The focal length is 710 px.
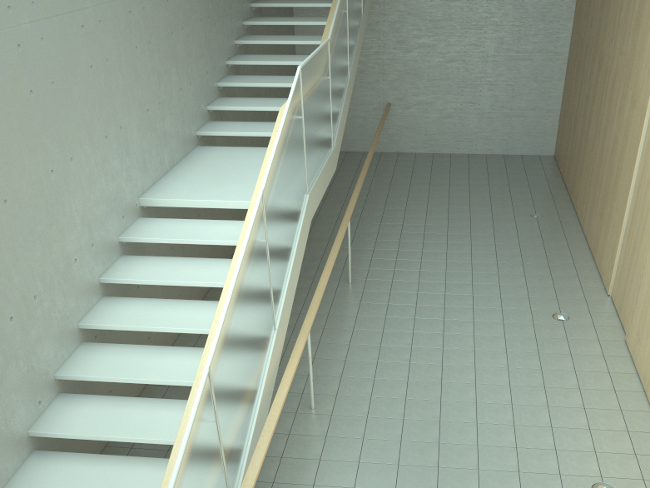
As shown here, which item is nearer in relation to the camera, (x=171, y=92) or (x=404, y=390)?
(x=404, y=390)

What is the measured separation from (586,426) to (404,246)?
4.39 m

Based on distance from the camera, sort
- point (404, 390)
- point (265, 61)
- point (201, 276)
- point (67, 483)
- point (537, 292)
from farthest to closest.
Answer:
point (265, 61) → point (537, 292) → point (404, 390) → point (201, 276) → point (67, 483)

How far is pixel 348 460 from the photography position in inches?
219

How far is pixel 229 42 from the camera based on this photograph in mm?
9707

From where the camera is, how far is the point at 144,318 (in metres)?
5.60

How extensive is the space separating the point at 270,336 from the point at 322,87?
2.96 m

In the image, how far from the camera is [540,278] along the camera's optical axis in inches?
342

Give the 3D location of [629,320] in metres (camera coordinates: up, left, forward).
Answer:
(-0.75, -3.11, 7.13)

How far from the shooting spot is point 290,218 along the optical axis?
5.82 meters

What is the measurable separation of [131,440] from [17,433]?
0.75 m

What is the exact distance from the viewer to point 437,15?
1315 centimetres

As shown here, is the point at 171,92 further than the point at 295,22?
No

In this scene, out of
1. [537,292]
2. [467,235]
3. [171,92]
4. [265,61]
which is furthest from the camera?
[467,235]

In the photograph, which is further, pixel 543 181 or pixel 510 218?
pixel 543 181

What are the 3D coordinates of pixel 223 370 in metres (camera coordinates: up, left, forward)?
(-0.71, 0.58, 4.02)

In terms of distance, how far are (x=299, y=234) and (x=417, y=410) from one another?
6.06 ft

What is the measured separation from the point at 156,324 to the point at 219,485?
6.21 feet

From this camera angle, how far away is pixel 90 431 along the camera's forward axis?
15.6 ft

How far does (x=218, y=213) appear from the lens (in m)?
9.14

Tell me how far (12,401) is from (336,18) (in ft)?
17.0

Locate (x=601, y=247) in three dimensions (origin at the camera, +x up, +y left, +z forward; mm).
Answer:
(-37, -3401, 8820)

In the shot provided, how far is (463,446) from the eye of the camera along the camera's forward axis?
5.66m
